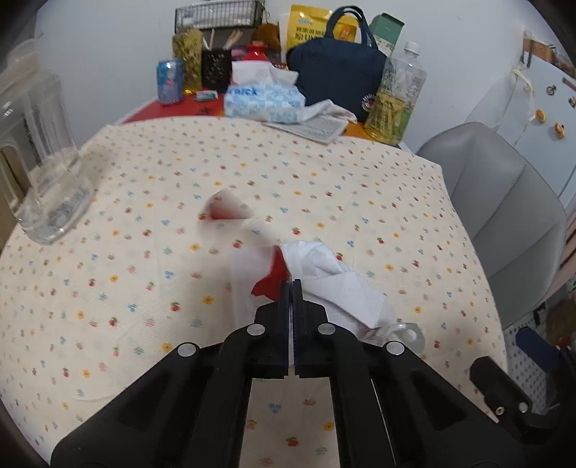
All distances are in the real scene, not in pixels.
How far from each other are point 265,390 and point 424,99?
1022 millimetres

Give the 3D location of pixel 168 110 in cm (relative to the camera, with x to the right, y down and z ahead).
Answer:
(-26.6, -26.8, 39.0)

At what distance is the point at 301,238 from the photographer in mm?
201

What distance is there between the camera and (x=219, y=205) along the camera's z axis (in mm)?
213

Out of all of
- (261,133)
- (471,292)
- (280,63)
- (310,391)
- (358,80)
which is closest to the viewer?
(310,391)

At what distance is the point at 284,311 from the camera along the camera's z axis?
0.303 ft

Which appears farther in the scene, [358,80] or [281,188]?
[358,80]

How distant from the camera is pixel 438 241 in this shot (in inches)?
9.09

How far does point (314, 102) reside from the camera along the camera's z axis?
0.423 meters

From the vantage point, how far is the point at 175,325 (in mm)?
132

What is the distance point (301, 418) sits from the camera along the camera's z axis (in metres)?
0.103

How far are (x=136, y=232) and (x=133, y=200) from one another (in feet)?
0.169

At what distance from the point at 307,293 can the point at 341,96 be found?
1.433ft

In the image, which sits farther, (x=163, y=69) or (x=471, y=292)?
(x=163, y=69)

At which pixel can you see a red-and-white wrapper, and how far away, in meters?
[268,286], 0.144 meters

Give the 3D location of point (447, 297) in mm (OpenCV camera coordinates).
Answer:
(166, 69, 179)

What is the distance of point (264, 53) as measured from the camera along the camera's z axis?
0.372 metres

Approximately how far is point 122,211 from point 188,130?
190 mm
